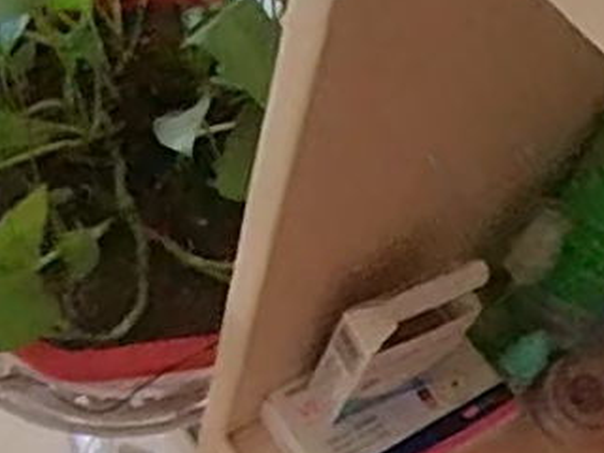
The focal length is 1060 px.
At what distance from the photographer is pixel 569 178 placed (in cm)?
52.8

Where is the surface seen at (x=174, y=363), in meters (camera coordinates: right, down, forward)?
(-0.077, 0.083, 0.633)

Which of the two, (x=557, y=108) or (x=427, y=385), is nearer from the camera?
(x=557, y=108)

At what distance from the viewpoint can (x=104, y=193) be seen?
2.174 feet

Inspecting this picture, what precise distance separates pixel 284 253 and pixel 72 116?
0.229 metres

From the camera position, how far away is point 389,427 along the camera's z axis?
0.566 m

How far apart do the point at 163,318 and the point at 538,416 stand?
0.244m

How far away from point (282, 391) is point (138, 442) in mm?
611

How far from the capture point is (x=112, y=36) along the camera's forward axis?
76.2 centimetres

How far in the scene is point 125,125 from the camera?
28.99 inches

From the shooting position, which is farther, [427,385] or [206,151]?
[206,151]

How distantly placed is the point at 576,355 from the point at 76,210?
0.305 m

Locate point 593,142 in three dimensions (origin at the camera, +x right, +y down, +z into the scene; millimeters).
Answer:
(135, -39, 520)

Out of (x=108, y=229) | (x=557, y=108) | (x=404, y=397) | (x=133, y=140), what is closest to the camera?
(x=557, y=108)

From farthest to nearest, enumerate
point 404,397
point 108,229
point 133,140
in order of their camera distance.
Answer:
1. point 133,140
2. point 108,229
3. point 404,397

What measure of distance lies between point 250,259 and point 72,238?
19.8cm

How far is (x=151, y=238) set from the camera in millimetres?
676

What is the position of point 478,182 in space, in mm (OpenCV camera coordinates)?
(84, -21, 530)

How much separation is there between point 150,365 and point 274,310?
0.116 metres

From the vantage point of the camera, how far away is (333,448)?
0.556 meters

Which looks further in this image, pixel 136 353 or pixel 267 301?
pixel 136 353

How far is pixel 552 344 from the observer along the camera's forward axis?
595mm

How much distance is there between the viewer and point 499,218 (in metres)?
0.542
